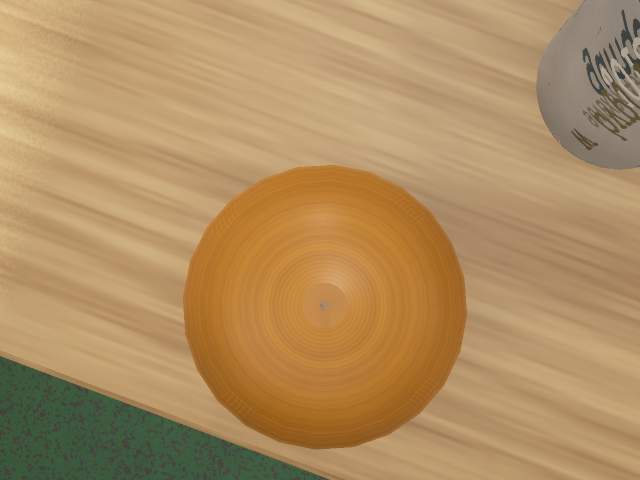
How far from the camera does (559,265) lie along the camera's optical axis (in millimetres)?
347

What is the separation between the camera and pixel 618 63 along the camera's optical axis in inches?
10.22

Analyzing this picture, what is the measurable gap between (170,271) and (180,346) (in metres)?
0.02

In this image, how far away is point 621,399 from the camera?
0.34 meters

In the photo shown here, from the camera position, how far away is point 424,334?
11.03 inches

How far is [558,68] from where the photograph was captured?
314 millimetres

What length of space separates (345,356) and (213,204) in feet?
0.31

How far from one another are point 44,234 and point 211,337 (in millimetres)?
92

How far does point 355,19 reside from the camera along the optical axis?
353 millimetres

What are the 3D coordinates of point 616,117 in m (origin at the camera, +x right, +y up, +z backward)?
(0.079, 0.032, -0.286)

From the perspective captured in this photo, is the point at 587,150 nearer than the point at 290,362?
No

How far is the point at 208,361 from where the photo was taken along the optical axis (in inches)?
11.36

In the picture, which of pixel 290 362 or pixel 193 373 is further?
pixel 193 373

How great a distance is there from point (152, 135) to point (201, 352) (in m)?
0.09

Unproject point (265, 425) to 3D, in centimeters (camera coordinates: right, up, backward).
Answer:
(-1.5, -5.0, -29.0)

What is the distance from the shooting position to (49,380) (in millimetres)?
1213

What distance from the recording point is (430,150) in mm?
350

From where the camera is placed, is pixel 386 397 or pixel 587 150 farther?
pixel 587 150

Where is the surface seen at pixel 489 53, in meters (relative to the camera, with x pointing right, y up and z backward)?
(0.055, 0.061, -0.352)

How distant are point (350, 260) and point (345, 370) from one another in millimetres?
28

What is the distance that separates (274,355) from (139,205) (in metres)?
0.10
